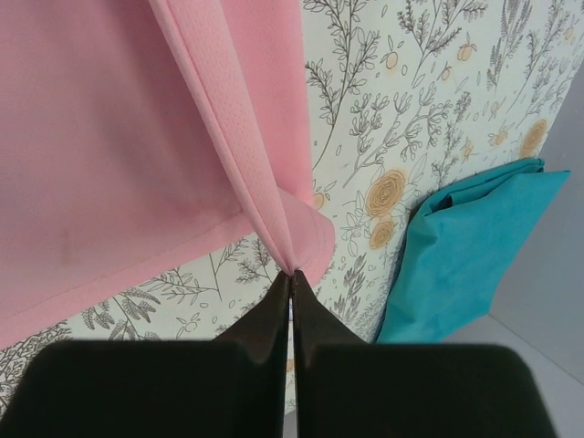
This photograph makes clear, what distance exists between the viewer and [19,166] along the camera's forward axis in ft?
0.426

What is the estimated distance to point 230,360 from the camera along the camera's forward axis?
3.7 cm

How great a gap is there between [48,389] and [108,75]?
0.425 ft

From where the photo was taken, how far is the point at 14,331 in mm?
161

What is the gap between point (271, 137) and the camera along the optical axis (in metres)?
0.179

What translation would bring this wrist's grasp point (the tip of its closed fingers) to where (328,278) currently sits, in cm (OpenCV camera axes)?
(3.0, 2.5, 13.6)

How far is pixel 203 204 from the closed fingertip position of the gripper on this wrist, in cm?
6.0

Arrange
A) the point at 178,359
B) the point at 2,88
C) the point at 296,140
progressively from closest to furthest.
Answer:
the point at 178,359, the point at 2,88, the point at 296,140

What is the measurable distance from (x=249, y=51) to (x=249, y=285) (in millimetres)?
143

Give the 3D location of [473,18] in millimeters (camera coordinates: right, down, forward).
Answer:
(114, -128, 223)

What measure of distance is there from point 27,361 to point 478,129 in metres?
0.341

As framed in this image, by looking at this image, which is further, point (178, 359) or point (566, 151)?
point (566, 151)

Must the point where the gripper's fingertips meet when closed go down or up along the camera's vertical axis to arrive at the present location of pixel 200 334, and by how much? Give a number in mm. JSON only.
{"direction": "down", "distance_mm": 55}

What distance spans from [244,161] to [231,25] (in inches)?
2.23

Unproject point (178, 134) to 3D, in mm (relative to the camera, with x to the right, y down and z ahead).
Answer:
(-49, -38, 155)

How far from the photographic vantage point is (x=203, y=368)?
0.106ft

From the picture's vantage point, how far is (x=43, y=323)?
0.166m

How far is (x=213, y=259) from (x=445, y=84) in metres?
0.192

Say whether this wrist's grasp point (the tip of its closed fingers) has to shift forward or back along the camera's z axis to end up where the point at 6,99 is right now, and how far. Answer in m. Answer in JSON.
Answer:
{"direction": "back", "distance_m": 0.031}

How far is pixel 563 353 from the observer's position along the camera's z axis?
1.496ft

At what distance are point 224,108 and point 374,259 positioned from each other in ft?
0.683

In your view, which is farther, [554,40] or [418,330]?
[418,330]

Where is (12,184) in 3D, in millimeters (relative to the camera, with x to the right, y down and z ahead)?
(-104, -14, 132)

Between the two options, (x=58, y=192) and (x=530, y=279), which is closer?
(x=58, y=192)

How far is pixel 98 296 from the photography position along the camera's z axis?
0.174 metres

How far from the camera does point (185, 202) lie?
6.84 inches

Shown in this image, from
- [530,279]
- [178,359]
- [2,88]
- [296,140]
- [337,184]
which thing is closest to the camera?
[178,359]
